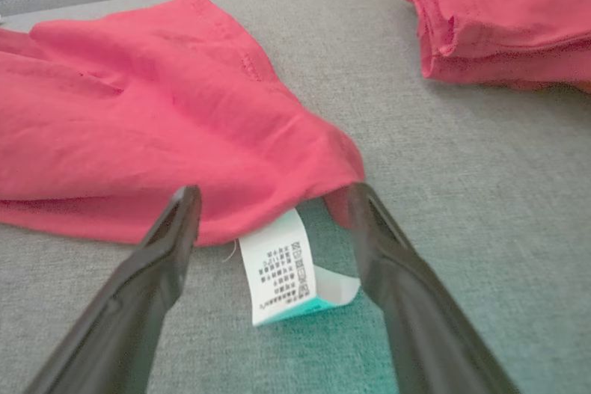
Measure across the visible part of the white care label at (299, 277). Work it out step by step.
True size ≈ 3.4 cm
Edge pixels: (285, 213), (308, 312)
Apparent size = √((308 - 285)² + (312 - 213)²) = 102 px
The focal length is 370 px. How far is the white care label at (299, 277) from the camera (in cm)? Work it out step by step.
Depth = focal length · true size / apparent size = 370 · 3.4 / 102 = 12.3 cm
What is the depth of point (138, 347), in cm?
6.7
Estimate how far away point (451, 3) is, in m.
0.179
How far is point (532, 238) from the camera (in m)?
0.139
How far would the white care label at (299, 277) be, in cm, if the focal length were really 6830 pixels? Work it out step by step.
Depth = focal length · true size / apparent size = 6830 · 3.4 / 102 = 227.7 cm
